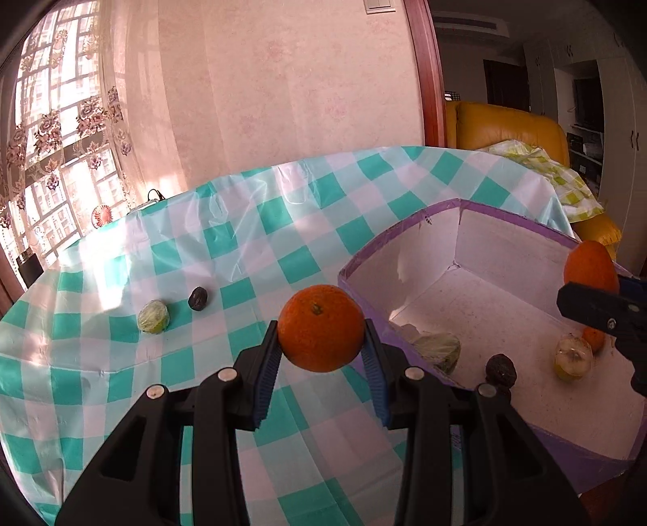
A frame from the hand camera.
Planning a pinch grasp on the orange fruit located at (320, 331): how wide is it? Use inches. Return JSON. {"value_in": 1.5}
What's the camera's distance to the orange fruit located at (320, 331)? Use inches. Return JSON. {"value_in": 3.9}
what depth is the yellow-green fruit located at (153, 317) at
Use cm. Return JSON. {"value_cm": 32.1}
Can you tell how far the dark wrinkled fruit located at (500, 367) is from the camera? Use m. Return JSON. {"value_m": 0.185}
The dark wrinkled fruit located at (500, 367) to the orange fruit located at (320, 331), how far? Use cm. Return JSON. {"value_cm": 21.0}
